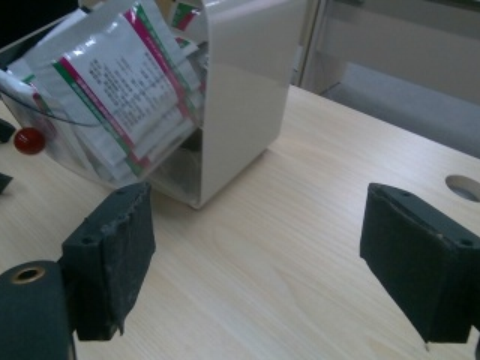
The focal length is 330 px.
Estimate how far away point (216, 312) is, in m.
0.245
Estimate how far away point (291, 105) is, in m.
0.500
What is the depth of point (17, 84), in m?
0.175
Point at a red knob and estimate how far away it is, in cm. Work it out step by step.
Position in the image: (30, 138)
Endpoints: (30, 128), (30, 155)
Size in the image = 155 − 128 = 27 px
Real size ≈ 1.6 cm
Distance = focal length × real size ÷ size in the image = 330 × 1.6 ÷ 27 = 19.6 cm
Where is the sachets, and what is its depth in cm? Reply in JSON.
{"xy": [128, 90], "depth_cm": 17.8}
